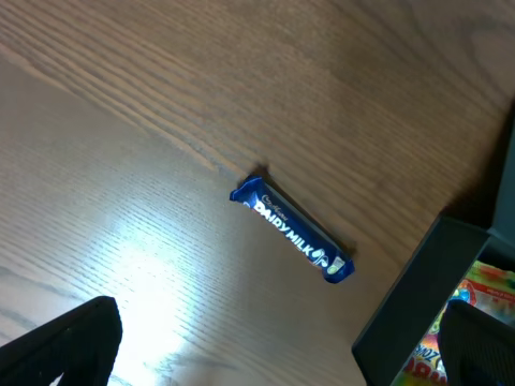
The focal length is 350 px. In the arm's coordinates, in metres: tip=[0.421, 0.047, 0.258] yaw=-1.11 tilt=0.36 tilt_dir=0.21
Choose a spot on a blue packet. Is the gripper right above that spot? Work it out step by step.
Blue packet: at (256, 194)
Where the gripper would land: (251, 201)
Offset right in the image ≈ 0.005 m
Offset up in the image ≈ 0.008 m
Image right, in the arm's axes = (cos(yaw), sin(yaw)) = (cos(-1.11), sin(-1.11)) = (0.445, -0.896)
Image up, in the arm's axes = (-sin(yaw), cos(yaw)) = (0.896, 0.445)
Move = offset right · image right + offset up · image up = 0.005 · (0.445, -0.896) + 0.008 · (0.896, 0.445) = (0.009, -0.001) m
Goal = tip + move = (0.421, 0.047) + (0.009, -0.001) = (0.430, 0.046) m
Length of the move = √(0.009² + (-0.001)²) = 0.009 m
Lined up (within 0.02 m)? 0.009 < 0.02, so yes
